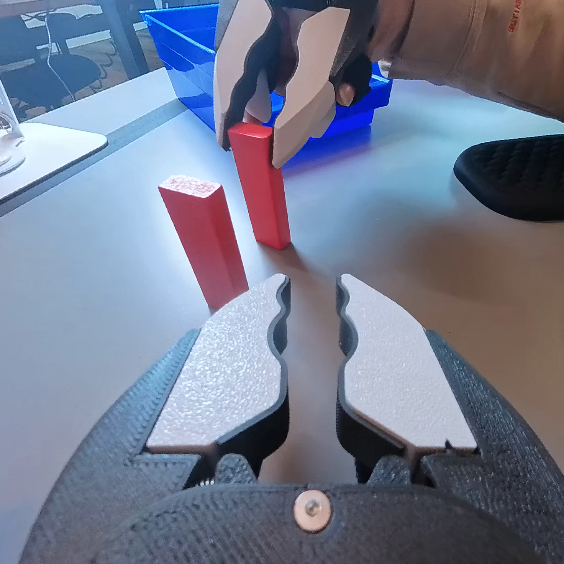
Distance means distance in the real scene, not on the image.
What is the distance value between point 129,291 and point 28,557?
0.684ft

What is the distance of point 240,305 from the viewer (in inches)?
4.20

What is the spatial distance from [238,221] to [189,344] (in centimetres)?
21.5

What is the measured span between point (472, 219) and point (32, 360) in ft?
1.142

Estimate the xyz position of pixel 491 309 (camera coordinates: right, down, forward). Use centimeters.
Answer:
(14.5, 1.9, 19.7)

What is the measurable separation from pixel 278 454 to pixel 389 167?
1.023ft

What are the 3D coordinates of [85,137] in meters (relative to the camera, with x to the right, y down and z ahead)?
(-0.246, -0.181, 0.434)

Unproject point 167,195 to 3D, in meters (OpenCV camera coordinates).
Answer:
(-0.056, -0.042, 0.163)

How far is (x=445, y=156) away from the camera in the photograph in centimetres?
35.0

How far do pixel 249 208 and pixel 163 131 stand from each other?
0.282 meters

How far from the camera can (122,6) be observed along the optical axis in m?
1.784

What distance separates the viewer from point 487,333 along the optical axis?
0.609ft

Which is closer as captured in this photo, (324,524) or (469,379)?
(324,524)

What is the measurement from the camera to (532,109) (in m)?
0.276

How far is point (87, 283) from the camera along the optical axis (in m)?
0.252

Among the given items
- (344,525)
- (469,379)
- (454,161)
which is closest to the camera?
(344,525)

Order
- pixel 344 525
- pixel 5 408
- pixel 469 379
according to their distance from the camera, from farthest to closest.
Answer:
pixel 5 408 → pixel 469 379 → pixel 344 525

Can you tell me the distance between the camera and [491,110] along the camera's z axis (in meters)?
0.434

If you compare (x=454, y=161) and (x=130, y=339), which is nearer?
(x=130, y=339)

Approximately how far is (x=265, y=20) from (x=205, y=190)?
12.5cm

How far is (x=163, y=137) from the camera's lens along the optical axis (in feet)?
1.424

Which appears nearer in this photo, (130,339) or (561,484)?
(561,484)

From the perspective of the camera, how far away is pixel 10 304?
0.243m
